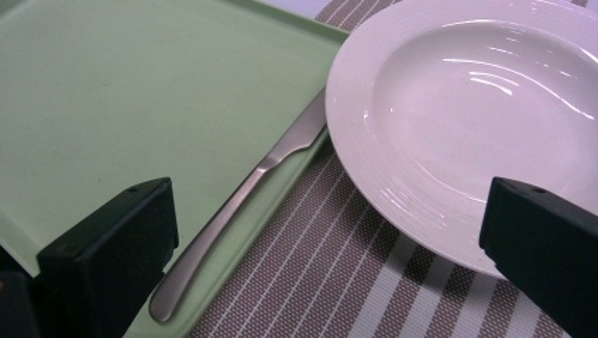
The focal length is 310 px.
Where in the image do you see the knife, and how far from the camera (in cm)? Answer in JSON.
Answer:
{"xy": [233, 211], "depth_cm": 19.9}

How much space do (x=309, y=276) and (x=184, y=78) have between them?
0.192 metres

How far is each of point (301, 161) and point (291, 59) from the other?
99 mm

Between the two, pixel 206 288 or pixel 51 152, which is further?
pixel 51 152

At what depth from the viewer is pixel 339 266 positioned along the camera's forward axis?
18.0cm

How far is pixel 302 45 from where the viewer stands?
10.46 inches

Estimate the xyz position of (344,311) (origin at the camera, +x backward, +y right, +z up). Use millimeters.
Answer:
(-169, 26, -79)

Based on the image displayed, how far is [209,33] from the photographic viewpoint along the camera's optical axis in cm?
28.4

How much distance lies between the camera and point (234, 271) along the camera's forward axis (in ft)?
0.597

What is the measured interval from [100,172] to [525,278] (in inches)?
9.86

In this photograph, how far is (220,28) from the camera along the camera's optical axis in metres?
0.285

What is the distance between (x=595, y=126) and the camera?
7.78 inches

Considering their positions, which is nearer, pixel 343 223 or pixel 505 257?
pixel 505 257

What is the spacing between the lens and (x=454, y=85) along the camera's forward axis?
0.226 meters

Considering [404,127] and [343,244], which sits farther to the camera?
[404,127]

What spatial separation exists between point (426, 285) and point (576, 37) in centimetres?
19.8

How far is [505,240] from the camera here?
3.23 inches

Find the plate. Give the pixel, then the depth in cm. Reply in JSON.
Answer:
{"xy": [480, 106], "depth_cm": 21.6}

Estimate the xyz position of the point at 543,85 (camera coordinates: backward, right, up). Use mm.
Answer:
(-216, 174, 59)
